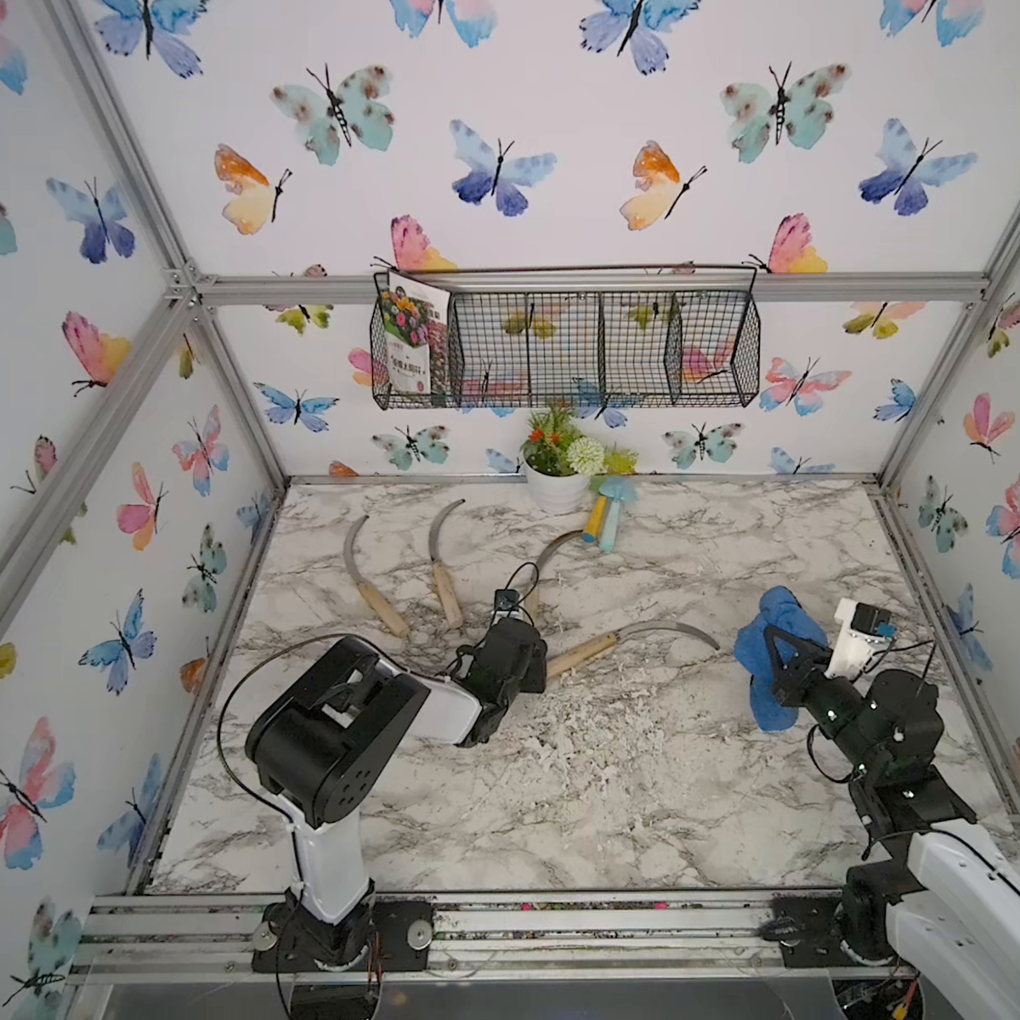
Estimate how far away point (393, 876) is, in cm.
80.1
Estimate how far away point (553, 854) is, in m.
0.816
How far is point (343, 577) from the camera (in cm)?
108.9
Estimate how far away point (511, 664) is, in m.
0.780
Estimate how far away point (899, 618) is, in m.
1.036
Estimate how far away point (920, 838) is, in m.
0.573
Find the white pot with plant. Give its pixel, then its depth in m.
(563, 463), 1.071 m
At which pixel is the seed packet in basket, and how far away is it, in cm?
(412, 313), 89.5 cm
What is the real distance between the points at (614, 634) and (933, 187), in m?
0.766
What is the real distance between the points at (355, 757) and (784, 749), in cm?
64.2
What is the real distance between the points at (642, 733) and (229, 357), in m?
0.879
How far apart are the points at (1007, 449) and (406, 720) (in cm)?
95.1
